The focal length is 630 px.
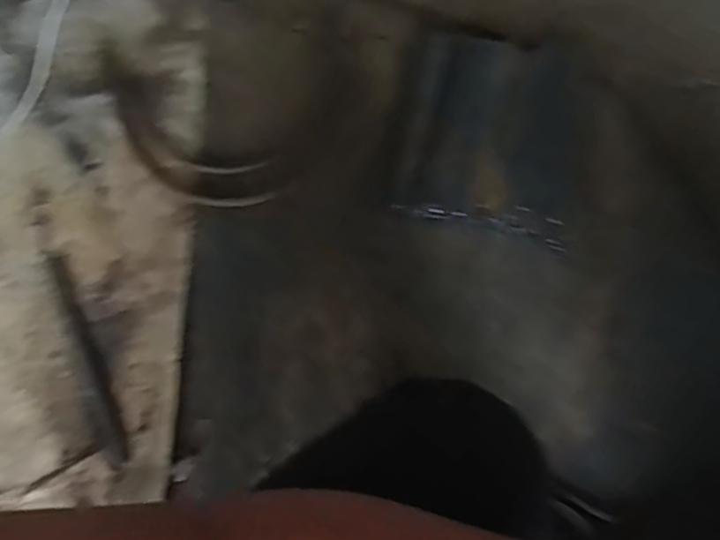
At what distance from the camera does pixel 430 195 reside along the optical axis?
33.52 inches

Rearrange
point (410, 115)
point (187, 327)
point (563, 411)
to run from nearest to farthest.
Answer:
point (563, 411)
point (187, 327)
point (410, 115)

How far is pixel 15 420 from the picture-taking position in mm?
791

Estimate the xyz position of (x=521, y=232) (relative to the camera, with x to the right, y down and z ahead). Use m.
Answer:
(0.214, -0.050, 0.836)

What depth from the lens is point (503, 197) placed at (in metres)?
0.863

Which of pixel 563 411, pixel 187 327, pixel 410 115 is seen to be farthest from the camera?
pixel 410 115

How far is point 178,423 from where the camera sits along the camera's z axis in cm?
79.1

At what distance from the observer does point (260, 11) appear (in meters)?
1.003

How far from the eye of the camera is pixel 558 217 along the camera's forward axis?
85.6 cm

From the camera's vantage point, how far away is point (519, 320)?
818mm

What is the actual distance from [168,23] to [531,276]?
0.693 m

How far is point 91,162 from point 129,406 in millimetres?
367

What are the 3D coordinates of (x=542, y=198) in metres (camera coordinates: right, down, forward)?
(0.252, -0.099, 0.869)

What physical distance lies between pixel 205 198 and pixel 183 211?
3.6cm

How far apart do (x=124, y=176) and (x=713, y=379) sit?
35.63 inches

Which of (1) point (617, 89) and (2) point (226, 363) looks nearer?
(2) point (226, 363)

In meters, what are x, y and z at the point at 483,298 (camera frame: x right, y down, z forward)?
(0.163, 0.038, 0.832)

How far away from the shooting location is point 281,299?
2.686ft

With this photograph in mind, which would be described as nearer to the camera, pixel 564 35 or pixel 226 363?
pixel 226 363

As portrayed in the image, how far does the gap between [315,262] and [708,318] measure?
586 millimetres

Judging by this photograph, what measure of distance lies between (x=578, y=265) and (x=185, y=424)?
547mm

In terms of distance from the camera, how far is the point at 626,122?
92.0 centimetres

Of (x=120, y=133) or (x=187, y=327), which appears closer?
(x=187, y=327)
